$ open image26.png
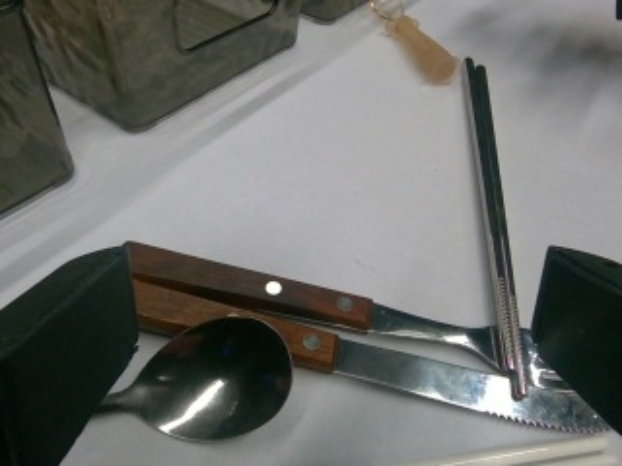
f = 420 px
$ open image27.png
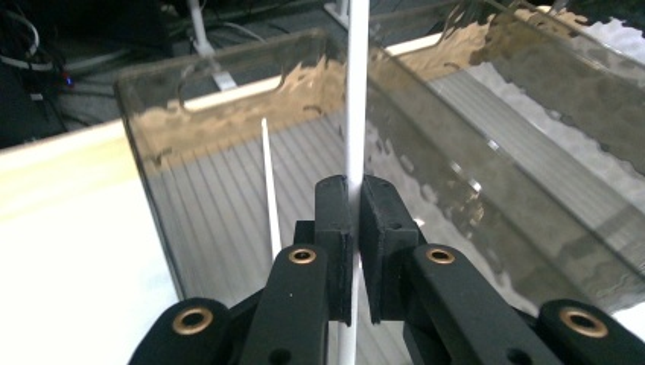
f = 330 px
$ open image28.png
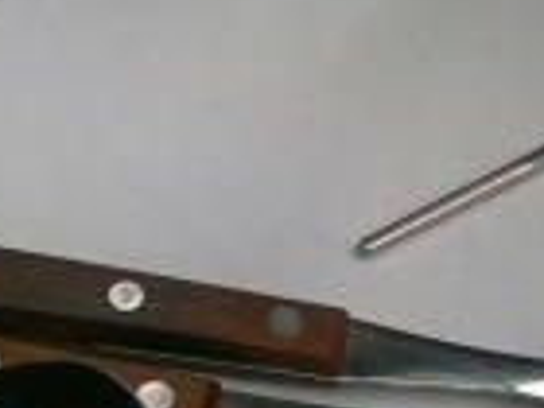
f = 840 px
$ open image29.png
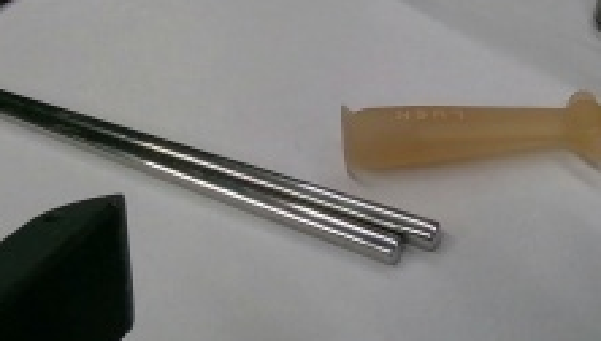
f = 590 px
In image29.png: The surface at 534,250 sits 15.4cm from the camera.
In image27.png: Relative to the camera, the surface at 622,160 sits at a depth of 28.9cm.
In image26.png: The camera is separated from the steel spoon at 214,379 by 12.9cm.
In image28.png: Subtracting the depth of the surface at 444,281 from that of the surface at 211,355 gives -2.3cm.
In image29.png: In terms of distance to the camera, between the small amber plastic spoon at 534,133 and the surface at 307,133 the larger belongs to the surface at 307,133.
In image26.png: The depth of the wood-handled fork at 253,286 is 15.4cm.
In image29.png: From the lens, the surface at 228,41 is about 23.4cm away.
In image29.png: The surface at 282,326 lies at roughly 15.3cm from the camera.
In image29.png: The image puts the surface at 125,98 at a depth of 22.3cm.
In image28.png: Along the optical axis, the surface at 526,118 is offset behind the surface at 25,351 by 6.8cm.
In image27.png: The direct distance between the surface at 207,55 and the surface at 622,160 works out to 35.8cm.
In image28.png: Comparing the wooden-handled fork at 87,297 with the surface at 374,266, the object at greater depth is the surface at 374,266.
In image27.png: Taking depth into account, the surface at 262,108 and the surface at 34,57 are 128.8cm apart.
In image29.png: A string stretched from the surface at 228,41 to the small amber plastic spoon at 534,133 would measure 12.3cm.
